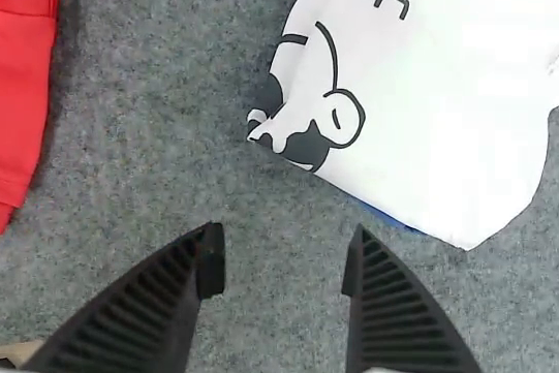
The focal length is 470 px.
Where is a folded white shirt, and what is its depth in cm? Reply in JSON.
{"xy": [433, 70], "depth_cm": 22.5}
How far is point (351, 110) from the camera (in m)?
0.22
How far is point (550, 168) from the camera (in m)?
0.30
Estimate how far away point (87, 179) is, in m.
0.25
